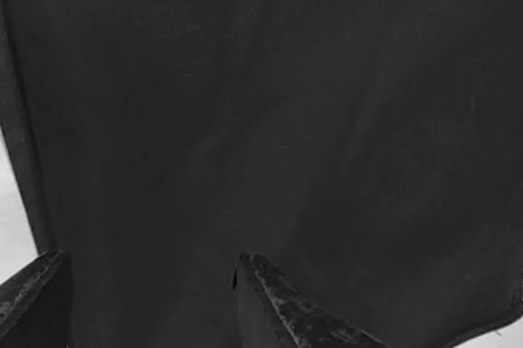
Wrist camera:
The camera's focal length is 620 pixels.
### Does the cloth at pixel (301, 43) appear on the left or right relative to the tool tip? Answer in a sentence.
It's right for the cloth at pixel (301, 43).

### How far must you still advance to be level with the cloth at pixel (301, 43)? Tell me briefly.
About 94 mm.

